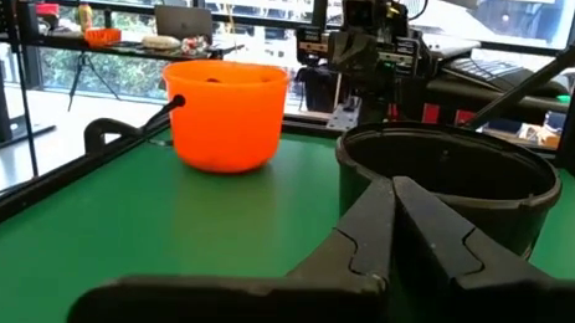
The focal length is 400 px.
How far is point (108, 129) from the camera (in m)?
0.612
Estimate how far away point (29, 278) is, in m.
0.331
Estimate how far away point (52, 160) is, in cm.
236.1
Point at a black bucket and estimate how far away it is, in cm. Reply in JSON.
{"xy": [492, 179], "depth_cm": 38.7}
